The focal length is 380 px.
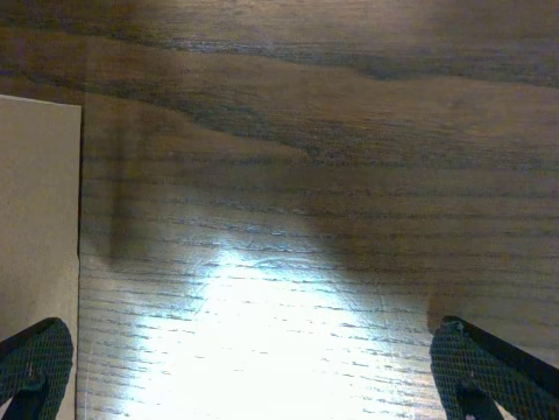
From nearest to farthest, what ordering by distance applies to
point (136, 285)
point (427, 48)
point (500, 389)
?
point (500, 389) < point (427, 48) < point (136, 285)

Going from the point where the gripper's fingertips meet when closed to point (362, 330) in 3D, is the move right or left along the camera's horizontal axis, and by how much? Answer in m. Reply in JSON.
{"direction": "right", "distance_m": 0.032}

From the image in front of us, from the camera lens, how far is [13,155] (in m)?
0.082

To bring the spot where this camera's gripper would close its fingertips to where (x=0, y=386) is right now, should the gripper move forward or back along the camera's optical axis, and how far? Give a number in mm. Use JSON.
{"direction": "back", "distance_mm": 25}

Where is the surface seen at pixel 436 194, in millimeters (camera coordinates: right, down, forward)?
(40, -4, 102)

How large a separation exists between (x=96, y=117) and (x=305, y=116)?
61 millimetres

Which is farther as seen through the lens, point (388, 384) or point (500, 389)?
point (388, 384)

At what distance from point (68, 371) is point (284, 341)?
0.197ft

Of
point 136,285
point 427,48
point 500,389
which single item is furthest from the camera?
point 136,285

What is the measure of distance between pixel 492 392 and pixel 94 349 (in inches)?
4.45

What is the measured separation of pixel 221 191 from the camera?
10.7 centimetres

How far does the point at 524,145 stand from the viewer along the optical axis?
0.097 m

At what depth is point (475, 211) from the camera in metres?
0.101

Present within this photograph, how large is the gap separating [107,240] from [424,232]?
0.303 feet

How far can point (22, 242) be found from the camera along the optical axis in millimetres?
88

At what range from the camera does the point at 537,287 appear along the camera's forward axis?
4.08 inches

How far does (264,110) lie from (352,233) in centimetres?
4.1

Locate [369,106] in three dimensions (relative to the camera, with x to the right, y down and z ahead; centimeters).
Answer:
(2.3, -2.6, 9.9)

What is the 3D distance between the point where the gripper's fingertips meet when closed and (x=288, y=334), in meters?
0.022

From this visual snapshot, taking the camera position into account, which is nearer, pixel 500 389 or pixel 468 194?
pixel 500 389

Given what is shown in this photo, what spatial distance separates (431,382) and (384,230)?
0.153 feet

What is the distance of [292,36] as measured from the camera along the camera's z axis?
9.7 centimetres

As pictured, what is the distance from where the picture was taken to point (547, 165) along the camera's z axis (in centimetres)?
9.8

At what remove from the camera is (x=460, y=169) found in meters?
0.100

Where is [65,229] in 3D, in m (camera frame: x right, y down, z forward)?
(-0.064, 0.006, 0.107)

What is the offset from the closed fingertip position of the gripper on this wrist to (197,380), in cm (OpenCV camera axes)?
(-1.8, 2.1, 2.5)
